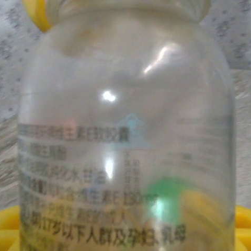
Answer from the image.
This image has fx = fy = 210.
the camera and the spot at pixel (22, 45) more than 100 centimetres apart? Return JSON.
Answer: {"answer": false}
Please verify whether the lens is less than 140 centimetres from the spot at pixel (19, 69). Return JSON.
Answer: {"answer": true}
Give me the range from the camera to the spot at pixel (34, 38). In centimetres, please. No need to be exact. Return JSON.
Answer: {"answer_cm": 59}
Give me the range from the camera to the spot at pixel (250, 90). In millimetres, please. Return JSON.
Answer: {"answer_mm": 481}
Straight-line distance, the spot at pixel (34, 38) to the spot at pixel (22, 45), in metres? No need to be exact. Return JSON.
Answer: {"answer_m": 0.05}
